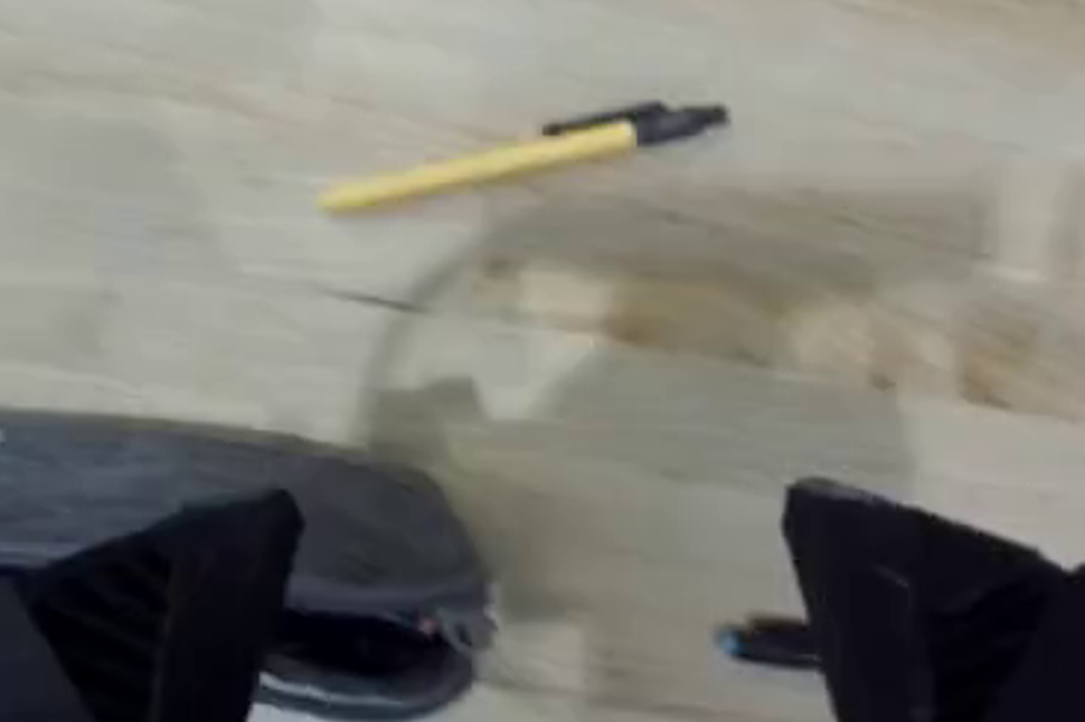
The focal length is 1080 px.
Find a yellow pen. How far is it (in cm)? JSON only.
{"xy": [632, 128], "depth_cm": 37.3}
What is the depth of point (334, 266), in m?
0.386
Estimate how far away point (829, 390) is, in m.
0.391
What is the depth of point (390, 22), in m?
0.379
